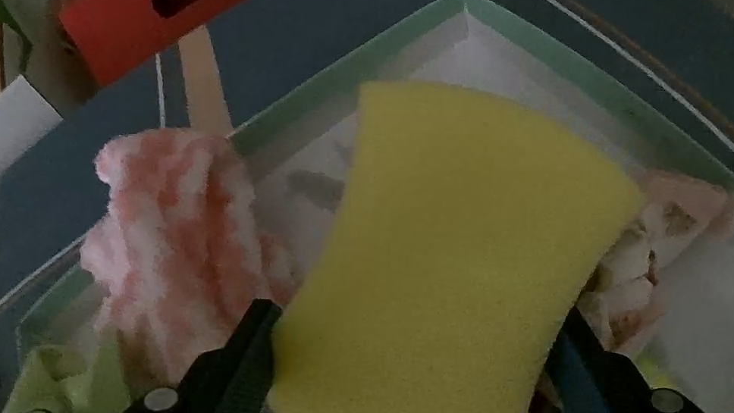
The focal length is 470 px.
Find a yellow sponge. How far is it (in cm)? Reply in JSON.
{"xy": [475, 218], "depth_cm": 10.8}
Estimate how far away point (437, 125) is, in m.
0.114
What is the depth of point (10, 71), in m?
0.368
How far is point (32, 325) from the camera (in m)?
0.174
